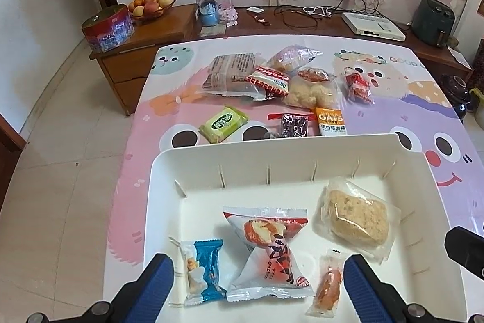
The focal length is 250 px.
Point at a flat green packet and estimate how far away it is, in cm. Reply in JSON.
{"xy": [224, 123], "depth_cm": 36.8}
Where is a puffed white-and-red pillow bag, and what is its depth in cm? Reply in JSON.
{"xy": [271, 256], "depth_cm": 22.7}
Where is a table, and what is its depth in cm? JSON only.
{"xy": [380, 127], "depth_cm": 38.0}
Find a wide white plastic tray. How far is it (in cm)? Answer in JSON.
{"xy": [437, 200], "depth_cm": 22.7}
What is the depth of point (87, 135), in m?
1.27
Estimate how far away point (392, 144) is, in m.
0.28
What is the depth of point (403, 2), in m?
1.06
